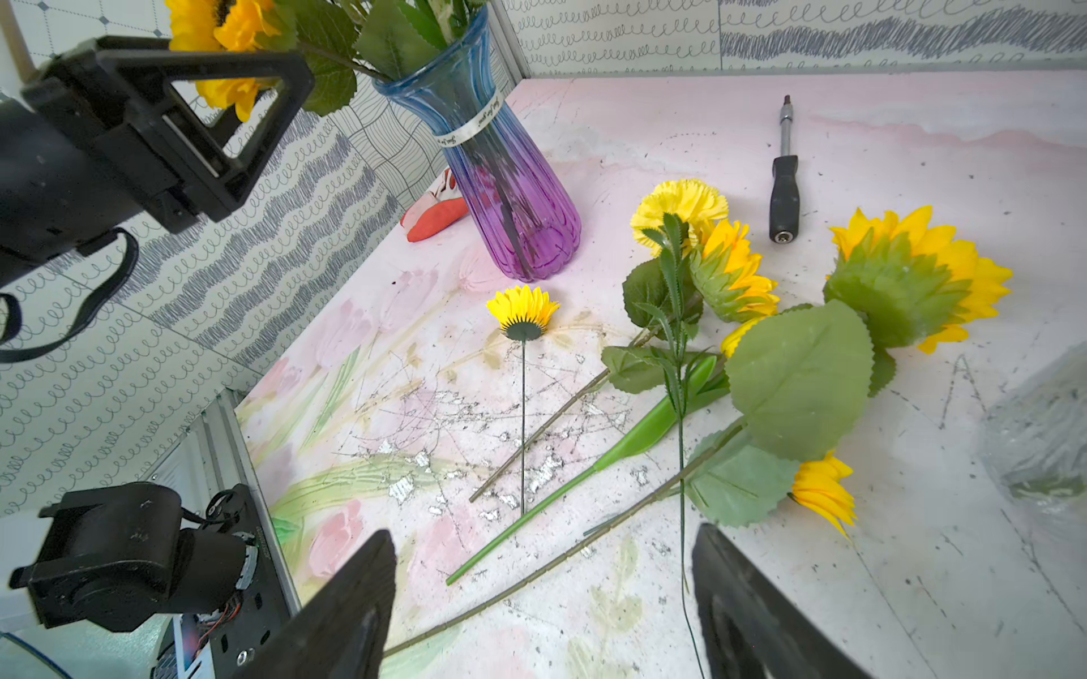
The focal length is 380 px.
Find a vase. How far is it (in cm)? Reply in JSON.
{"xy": [511, 200], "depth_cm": 34.6}
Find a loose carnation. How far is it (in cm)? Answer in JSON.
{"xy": [680, 205], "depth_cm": 31.1}
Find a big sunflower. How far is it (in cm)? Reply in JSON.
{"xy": [918, 276], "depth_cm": 20.7}
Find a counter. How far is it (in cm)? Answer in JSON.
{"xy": [882, 147], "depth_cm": 33.1}
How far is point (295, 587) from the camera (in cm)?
35.8
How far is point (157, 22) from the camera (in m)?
0.42
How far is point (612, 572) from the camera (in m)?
0.26
